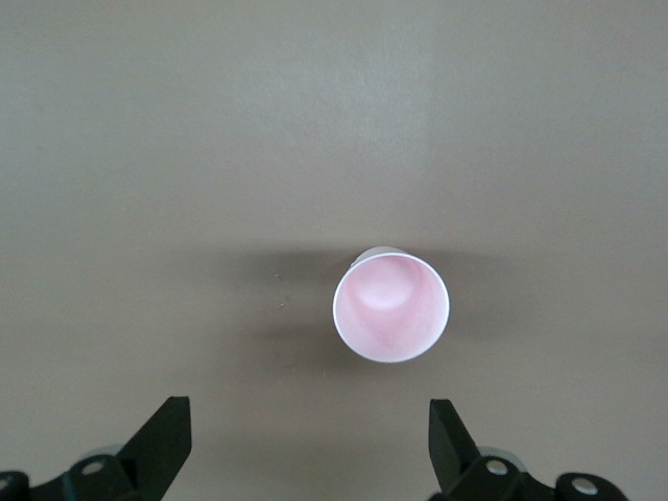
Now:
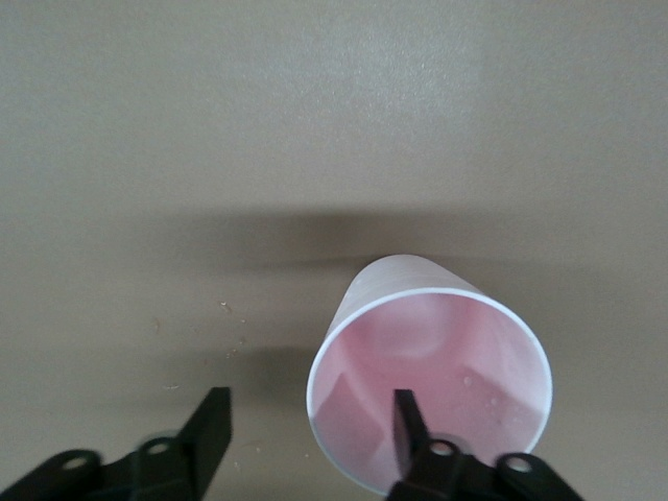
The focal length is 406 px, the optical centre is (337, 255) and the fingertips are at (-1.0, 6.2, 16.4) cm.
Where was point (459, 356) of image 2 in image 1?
[415, 303]
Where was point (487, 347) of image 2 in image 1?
[427, 294]
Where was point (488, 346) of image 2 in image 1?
[427, 293]
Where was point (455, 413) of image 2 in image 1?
[408, 331]
